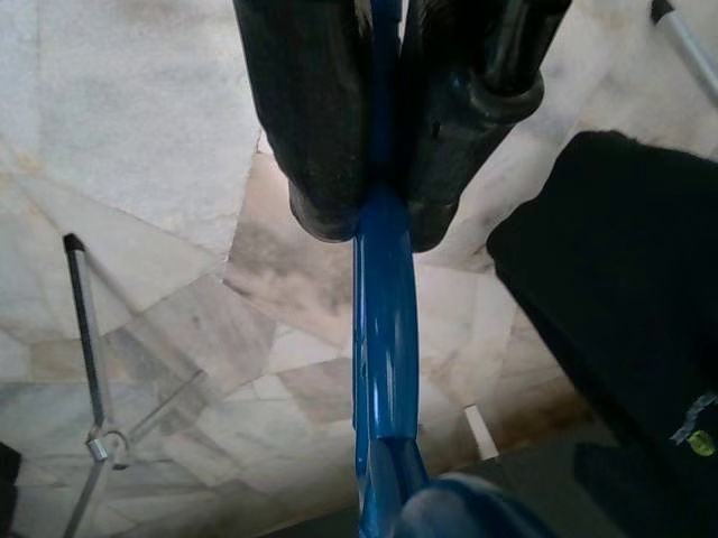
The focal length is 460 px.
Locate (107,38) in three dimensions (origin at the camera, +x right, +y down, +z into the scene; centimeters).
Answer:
(-36.8, -32.7, 66.1)

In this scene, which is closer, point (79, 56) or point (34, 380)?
point (79, 56)

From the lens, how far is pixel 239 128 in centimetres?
77.9

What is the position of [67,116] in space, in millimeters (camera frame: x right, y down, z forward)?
(-452, -227, 701)

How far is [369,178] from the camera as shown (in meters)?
0.08

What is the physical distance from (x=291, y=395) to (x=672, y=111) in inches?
45.08

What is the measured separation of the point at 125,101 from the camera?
0.71m

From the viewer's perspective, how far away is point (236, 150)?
2.629 ft

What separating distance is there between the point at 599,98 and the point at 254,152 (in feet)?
2.35

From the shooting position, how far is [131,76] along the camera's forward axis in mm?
696

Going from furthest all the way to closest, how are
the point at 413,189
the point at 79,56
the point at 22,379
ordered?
the point at 22,379, the point at 79,56, the point at 413,189

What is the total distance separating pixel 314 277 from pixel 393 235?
942 mm

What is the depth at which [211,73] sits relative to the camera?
2.359 feet

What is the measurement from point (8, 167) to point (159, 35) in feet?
1.05

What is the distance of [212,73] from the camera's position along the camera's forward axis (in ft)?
2.36

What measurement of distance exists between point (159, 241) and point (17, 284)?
0.26 meters

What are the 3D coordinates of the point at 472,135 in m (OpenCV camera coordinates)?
(0.016, -0.018, 0.063)

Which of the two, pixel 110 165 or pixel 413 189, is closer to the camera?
pixel 413 189

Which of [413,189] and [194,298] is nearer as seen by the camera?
[413,189]

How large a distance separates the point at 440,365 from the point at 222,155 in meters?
0.76

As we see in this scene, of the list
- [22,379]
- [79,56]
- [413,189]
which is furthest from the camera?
[22,379]

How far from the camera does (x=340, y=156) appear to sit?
0.06 m

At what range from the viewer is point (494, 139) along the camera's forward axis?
0.213ft
